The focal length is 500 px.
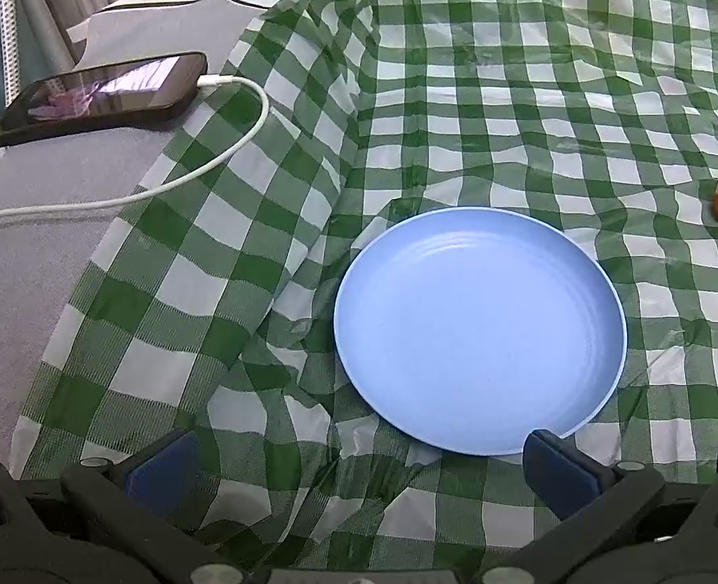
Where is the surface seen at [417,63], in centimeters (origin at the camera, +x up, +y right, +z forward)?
(28.5, 7.2, 57.2)

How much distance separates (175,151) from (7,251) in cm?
12.0

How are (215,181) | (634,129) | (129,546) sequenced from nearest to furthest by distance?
(129,546), (215,181), (634,129)

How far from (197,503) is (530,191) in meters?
0.37

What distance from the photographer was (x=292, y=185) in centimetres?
35.2

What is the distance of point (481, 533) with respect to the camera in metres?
0.24

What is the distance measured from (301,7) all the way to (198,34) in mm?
100

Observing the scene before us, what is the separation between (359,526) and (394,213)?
0.828ft

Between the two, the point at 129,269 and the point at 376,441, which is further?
the point at 376,441

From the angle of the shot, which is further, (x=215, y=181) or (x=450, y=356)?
(x=450, y=356)

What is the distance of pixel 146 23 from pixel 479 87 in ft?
1.21

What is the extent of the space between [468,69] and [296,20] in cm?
24.9

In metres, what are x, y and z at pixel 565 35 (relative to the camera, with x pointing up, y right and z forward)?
(0.326, 0.257, 0.527)

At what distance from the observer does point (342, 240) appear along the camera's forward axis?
1.318ft

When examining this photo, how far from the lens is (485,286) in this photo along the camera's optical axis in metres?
0.36

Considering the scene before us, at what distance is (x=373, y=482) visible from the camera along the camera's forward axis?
26.5 cm

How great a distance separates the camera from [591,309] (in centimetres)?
33.0

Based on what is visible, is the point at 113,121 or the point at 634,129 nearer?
the point at 113,121

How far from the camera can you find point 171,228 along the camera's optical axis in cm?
26.5

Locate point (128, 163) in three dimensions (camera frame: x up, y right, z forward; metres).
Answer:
(0.077, -0.137, 0.266)

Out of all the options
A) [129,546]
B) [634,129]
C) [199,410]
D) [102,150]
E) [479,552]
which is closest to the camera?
[129,546]

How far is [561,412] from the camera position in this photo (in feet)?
0.95

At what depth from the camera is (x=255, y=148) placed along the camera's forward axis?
336mm
